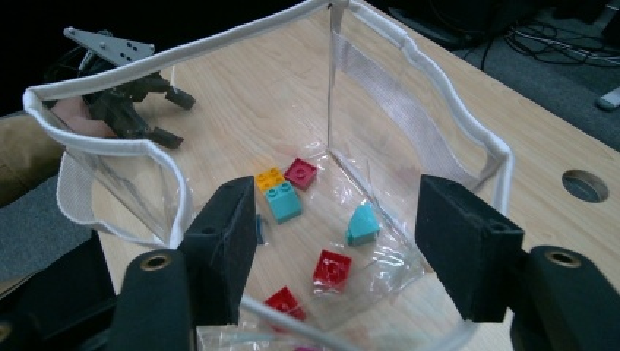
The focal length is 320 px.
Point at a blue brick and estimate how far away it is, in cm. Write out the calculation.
Location: (281, 195)
Endpoints: (276, 186), (290, 217)
Size in the image = √((290 − 276)² + (217 − 186)²) = 34 px
Physical size ≈ 3.8 cm
Depth = focal length × physical size / size in the image = 320 × 3.8 / 34 = 35.8 cm
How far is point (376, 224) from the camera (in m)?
0.324
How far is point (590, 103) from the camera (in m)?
1.409
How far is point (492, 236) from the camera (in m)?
0.069
